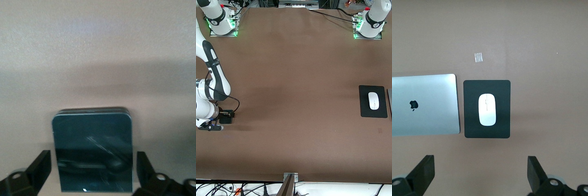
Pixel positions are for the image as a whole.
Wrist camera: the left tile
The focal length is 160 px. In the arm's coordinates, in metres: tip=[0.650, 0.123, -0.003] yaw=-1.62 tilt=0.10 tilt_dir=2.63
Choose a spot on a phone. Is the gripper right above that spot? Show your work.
Phone: at (93, 149)
Going straight down, the gripper lands at: (95, 156)
Gap right in the image ≈ 0.001 m
Gap up in the image ≈ 0.018 m
Image right, in the arm's axes = (cos(yaw), sin(yaw)) = (cos(-1.62), sin(-1.62)) = (-0.049, -0.999)
Image up, in the arm's axes = (-sin(yaw), cos(yaw)) = (0.999, -0.049)
Move = gap right × image right + gap up × image up = 0.001 × (-0.049, -0.999) + 0.018 × (0.999, -0.049) = (0.018, -0.002) m
Goal = tip + move = (0.650, 0.123) + (0.018, -0.002) = (0.668, 0.121) m
Length of the move = √(0.018² + (-0.002)²) = 0.018 m
Lined up (within 0.02 m)? 0.018 < 0.02, so yes
